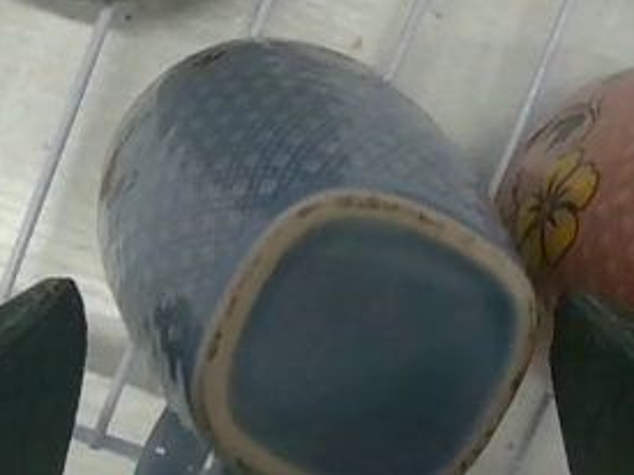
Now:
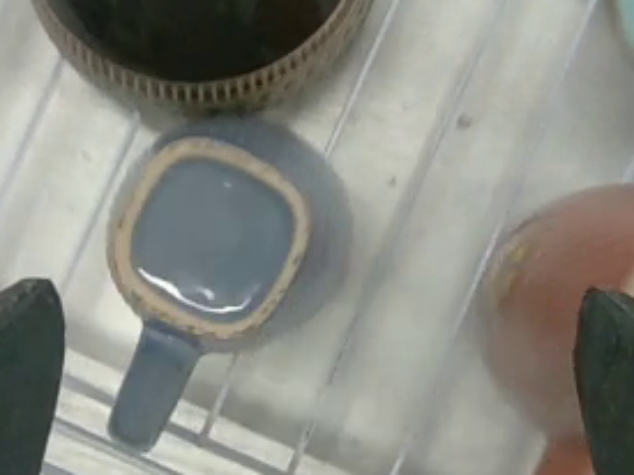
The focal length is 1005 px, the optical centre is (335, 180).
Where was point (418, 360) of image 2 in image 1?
hidden
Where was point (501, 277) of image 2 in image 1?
[543, 216]
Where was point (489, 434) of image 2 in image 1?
hidden
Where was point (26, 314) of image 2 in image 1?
on the gripper
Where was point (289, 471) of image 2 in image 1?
hidden
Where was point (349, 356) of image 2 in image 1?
hidden
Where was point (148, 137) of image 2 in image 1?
out of view
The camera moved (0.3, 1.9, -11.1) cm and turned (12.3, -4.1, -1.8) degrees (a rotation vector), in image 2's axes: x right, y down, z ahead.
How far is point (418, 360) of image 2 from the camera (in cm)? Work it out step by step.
In image 1: hidden, so can't triangulate
Estimated depth ≈ 34.4 cm
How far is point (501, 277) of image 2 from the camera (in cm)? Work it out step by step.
In image 1: (543, 216)
Lens distortion: small
Corrected for the turn = (543, 216) rotated by (-12.3, 4.1, 1.8) degrees = (623, 448)
Parallax in y = 448 - 277 = 171 px
Pixels from centre = 448 - 180 = 268 px
Depth = (focal length · move down - pixels from centre · move ahead) / parallax = (1005 · 1.9 - 268 · (-11.1)) / 171 = (1909.5 - (-2974.8)) / 171 = 4884.3 / 171 = 28.6 cm
